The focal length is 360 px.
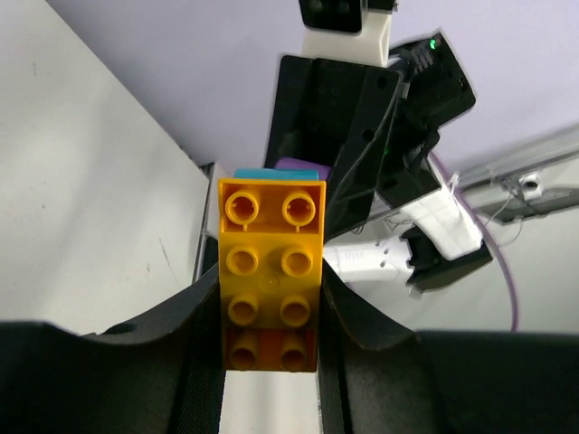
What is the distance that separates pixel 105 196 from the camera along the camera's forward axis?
462 millimetres

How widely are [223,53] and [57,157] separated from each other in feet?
1.031

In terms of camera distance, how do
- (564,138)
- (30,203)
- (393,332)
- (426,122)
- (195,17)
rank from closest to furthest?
(393,332) → (426,122) → (30,203) → (195,17) → (564,138)

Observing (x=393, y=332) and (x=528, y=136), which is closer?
(x=393, y=332)

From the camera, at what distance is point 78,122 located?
0.460 metres

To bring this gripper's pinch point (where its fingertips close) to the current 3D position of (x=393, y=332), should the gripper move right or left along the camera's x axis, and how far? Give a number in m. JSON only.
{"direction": "right", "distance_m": 0.028}

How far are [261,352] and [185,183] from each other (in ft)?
1.875

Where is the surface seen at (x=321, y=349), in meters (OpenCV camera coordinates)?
(0.010, 0.038, 0.103)

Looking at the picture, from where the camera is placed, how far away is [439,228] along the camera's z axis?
1.525ft

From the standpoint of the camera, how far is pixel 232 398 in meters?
0.577

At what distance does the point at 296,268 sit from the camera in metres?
0.108

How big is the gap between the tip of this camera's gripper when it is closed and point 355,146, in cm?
9.3

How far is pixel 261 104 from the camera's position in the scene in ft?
2.179

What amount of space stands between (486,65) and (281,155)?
59.1 cm

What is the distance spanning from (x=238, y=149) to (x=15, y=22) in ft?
1.322

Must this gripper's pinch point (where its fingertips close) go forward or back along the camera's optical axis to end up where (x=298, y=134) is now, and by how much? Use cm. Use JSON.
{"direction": "forward", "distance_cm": 8.5}

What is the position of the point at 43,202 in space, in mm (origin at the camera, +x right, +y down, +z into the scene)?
(-265, -18, 380)

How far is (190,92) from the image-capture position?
0.637 meters

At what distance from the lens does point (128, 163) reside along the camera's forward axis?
526 mm

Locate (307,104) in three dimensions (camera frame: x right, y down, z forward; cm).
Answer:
(1.2, -7.5, 23.1)

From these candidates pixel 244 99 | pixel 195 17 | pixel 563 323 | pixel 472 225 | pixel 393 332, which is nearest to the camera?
pixel 393 332

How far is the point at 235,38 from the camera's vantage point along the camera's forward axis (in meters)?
0.569

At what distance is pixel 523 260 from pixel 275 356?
1.490 metres

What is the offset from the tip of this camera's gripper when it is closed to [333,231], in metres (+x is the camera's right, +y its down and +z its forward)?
(0.034, -0.010, 0.069)

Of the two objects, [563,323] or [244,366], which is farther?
[563,323]

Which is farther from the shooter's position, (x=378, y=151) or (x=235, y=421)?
(x=235, y=421)

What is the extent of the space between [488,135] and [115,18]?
0.734 meters
